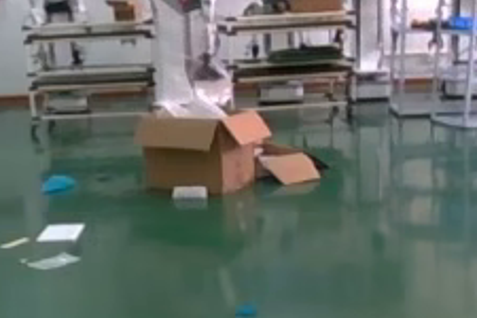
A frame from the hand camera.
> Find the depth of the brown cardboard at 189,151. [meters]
4.389m
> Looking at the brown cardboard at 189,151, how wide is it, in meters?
0.347m
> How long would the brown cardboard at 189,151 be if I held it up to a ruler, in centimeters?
58.3cm
